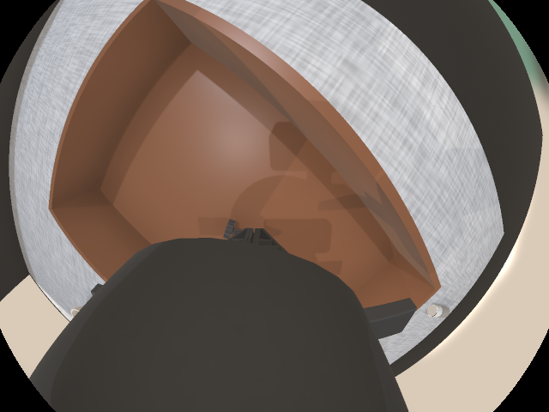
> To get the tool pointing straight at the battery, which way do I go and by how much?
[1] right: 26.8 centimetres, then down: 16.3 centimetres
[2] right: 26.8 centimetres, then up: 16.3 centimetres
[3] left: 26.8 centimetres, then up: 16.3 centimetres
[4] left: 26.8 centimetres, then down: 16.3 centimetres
1
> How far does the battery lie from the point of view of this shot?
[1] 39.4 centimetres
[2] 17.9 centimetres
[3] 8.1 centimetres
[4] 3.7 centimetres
2
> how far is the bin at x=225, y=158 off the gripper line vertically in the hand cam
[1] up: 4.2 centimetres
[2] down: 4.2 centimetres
1
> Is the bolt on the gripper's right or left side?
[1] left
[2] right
1
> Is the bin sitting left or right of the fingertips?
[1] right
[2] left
2
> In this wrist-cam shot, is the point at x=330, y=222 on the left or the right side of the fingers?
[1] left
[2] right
2
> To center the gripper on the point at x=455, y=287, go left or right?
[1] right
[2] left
1
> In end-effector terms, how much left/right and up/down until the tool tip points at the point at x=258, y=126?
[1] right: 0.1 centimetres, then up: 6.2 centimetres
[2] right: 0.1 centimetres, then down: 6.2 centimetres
1
